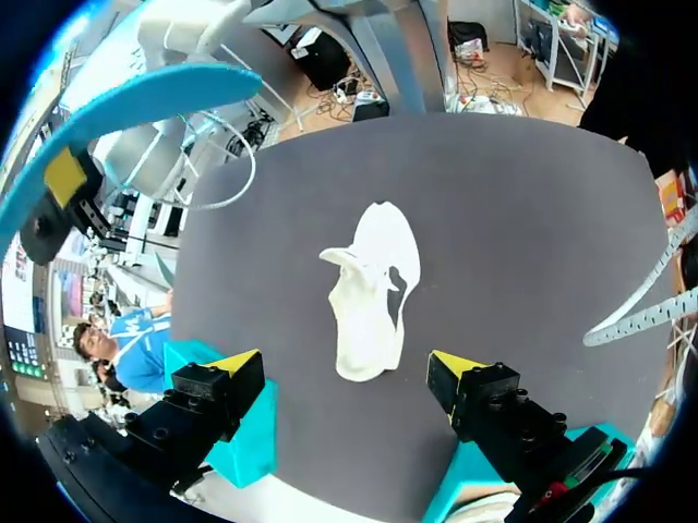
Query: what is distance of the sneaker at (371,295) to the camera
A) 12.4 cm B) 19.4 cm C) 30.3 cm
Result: C) 30.3 cm
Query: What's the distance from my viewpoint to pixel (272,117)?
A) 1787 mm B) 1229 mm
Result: A) 1787 mm
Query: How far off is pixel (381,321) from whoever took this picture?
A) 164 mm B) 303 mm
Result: B) 303 mm
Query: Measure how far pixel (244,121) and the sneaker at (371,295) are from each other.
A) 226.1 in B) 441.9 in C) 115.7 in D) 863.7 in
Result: C) 115.7 in
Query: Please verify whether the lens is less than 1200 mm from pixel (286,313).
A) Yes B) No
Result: A) Yes
